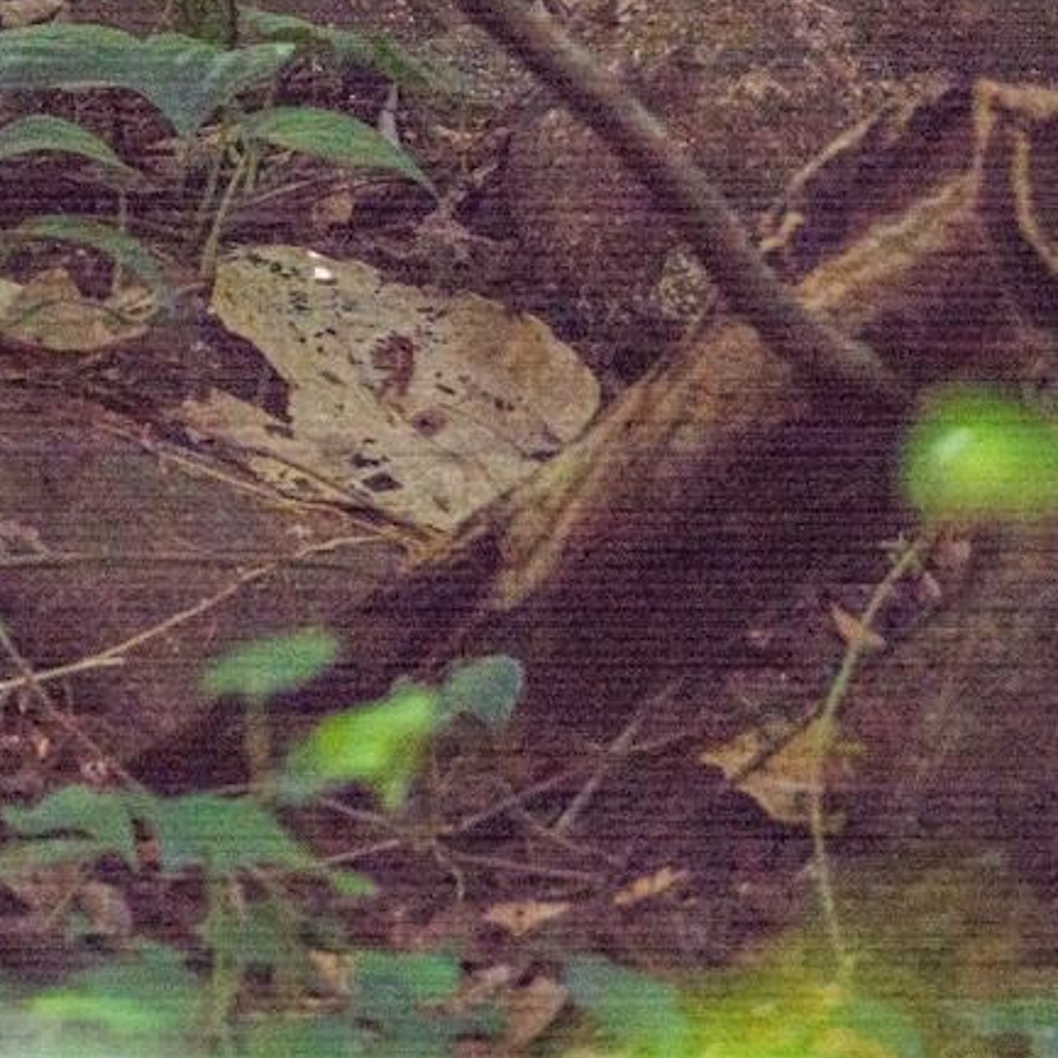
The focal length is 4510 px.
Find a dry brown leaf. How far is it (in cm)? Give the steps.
Location: (387, 387)
Endpoints: (208, 311), (580, 431)
Span in pixels = sqrt((580 - 208)^2 + (431 - 311)^2) = 391 px
Real span ≈ 12.1 cm
Distance = focal length * real span / span in pixels = 4510 * 12.1 / 391 = 139.6 cm
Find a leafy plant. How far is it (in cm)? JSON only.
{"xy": [177, 96], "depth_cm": 132.9}
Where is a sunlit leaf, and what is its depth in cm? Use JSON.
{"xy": [111, 64], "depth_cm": 132.5}
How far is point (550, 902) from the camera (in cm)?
117.1
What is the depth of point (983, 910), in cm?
114.8
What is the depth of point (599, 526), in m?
1.182
